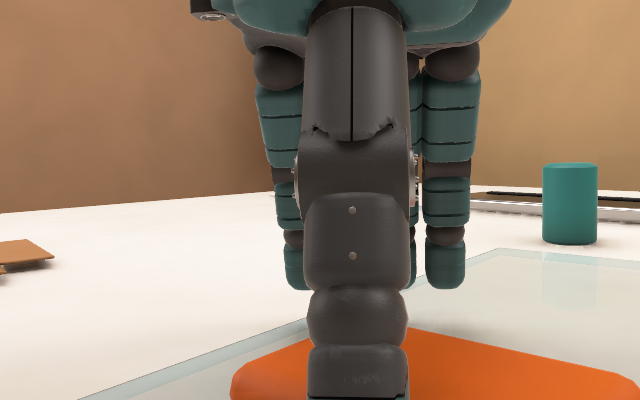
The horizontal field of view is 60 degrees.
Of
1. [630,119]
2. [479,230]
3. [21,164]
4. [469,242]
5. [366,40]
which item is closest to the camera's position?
[366,40]

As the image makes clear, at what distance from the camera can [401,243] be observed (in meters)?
0.152

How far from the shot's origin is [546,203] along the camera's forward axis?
0.605 meters

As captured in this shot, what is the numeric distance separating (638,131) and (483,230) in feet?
3.365

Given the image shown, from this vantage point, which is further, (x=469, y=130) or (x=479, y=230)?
(x=479, y=230)

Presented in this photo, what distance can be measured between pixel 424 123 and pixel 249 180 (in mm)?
2168

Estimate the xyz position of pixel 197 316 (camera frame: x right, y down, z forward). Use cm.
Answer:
(-8.4, 8.0, 37.6)

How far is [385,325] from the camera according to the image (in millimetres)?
145

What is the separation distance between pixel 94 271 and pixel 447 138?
1.295ft

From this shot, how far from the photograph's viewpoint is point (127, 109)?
208.5cm

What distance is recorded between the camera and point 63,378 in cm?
27.7

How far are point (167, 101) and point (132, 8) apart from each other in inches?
14.33

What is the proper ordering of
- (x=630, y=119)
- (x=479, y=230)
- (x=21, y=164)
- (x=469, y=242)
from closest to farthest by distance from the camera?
1. (x=469, y=242)
2. (x=479, y=230)
3. (x=630, y=119)
4. (x=21, y=164)

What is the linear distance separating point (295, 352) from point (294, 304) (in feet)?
0.584

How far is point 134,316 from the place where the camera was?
38.1cm

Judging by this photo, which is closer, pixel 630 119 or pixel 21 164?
pixel 630 119

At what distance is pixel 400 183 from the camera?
6.05 inches

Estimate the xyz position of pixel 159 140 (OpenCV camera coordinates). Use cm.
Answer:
(-63.3, -23.5, 216.6)

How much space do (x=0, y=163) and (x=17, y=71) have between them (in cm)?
31.6

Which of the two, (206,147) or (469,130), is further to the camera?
(206,147)

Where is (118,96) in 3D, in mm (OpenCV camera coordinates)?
(-757, -389, 2062)

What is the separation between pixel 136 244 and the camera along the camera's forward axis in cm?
69.2

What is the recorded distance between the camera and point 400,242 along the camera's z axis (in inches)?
5.99
